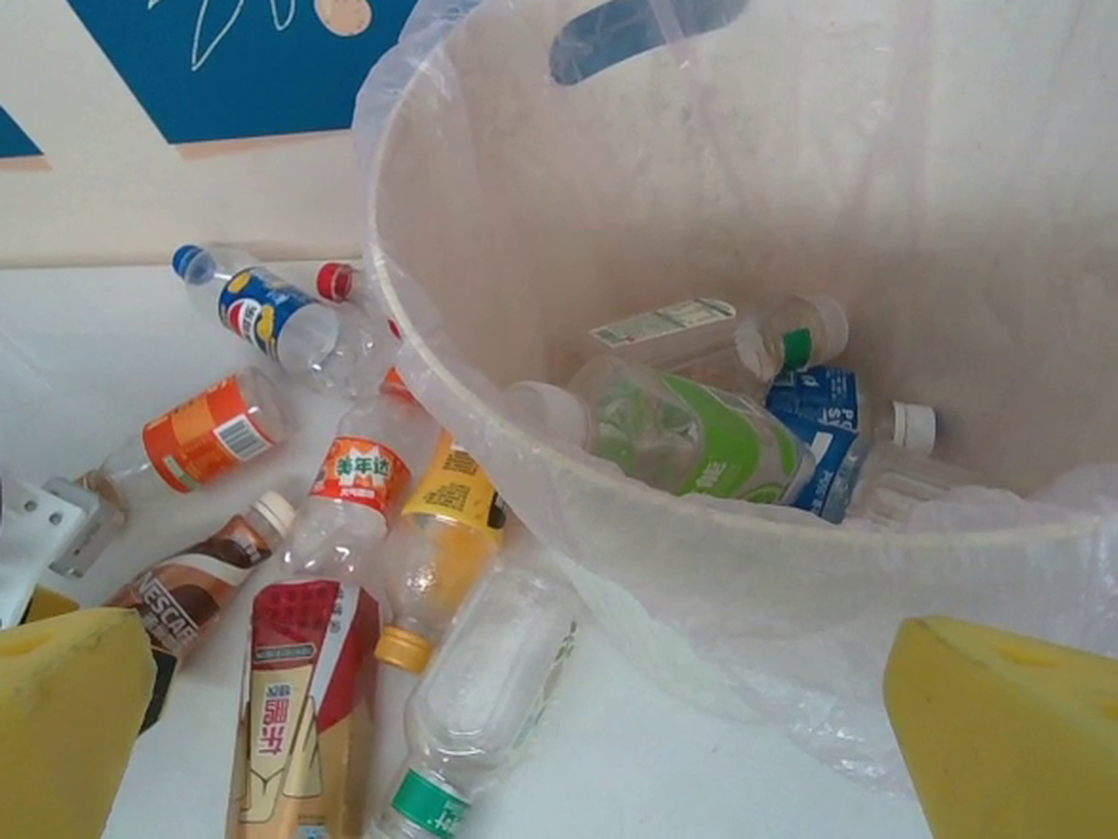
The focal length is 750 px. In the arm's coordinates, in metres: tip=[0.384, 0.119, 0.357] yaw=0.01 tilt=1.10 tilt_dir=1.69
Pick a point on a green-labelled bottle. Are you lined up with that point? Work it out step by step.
Green-labelled bottle: at (700, 444)
Where the gripper would land if lowered straight down: below the picture
Error right in the picture ≈ 0.038 m
Error up in the picture ≈ 0.118 m
Picture right, in the arm's axes = (cos(yaw), sin(yaw)) = (cos(0.01), sin(0.01)) = (1.000, 0.010)
Picture up, in the arm's axes = (-sin(yaw), cos(yaw)) = (-0.010, 1.000)
Move = error right × picture right + error up × picture up = 0.038 × (1.000, 0.010) + 0.118 × (-0.010, 1.000) = (0.037, 0.118) m
New position = tip + move = (0.384, 0.119) + (0.037, 0.118) = (0.421, 0.237) m
Length of the move = √(0.037² + 0.118²) = 0.124 m
Lined up (within 0.02 m)? 0.124 ≥ 0.02, so no
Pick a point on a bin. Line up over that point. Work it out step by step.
Bin: at (890, 155)
Where the gripper would land if lowered straight down: below the picture
Error right in the picture ≈ 0.144 m
Error up in the picture ≈ 0.256 m
Picture right, in the arm's axes = (cos(yaw), sin(yaw)) = (cos(0.01), sin(0.01)) = (1.000, 0.010)
Picture up, in the arm's axes = (-sin(yaw), cos(yaw)) = (-0.010, 1.000)
Move = error right × picture right + error up × picture up = 0.144 × (1.000, 0.010) + 0.256 × (-0.010, 1.000) = (0.141, 0.257) m
New position = tip + move = (0.384, 0.119) + (0.141, 0.257) = (0.525, 0.376) m
Length of the move = √(0.141² + 0.257²) = 0.293 m
Lined up already (within 0.02 m)? 0.293 ≥ 0.02, so no
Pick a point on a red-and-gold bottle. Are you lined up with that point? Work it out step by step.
Red-and-gold bottle: at (291, 706)
Where the gripper would land if lowered straight down: below the picture
Error right in the picture ≈ -0.172 m
Error up in the picture ≈ 0.059 m
Picture right, in the arm's axes = (cos(yaw), sin(yaw)) = (cos(0.01), sin(0.01)) = (1.000, 0.010)
Picture up, in the arm's axes = (-sin(yaw), cos(yaw)) = (-0.010, 1.000)
Move = error right × picture right + error up × picture up = -0.172 × (1.000, 0.010) + 0.059 × (-0.010, 1.000) = (-0.173, 0.057) m
New position = tip + move = (0.384, 0.119) + (-0.173, 0.057) = (0.211, 0.176) m
Length of the move = √((-0.173)² + 0.057²) = 0.182 m
Lined up (within 0.02 m)? 0.182 ≥ 0.02, so no
